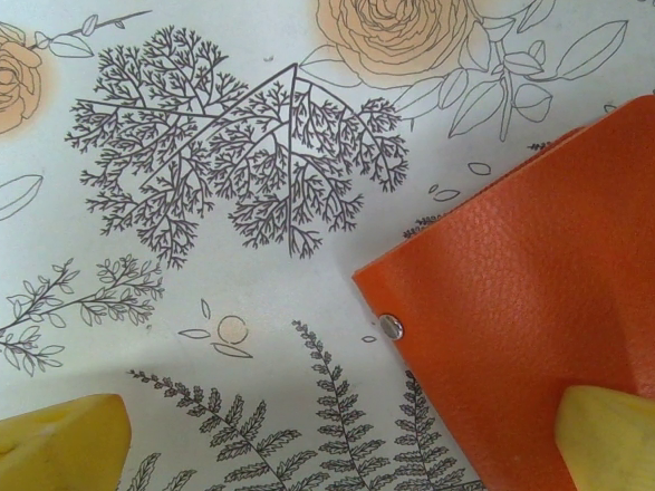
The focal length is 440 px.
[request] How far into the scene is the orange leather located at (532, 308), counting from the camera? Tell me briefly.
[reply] 3.6 inches.
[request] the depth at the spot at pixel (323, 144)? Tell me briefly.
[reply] About 4.3 inches from the camera.
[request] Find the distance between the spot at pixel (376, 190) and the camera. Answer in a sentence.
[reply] It's about 4.2 inches away.
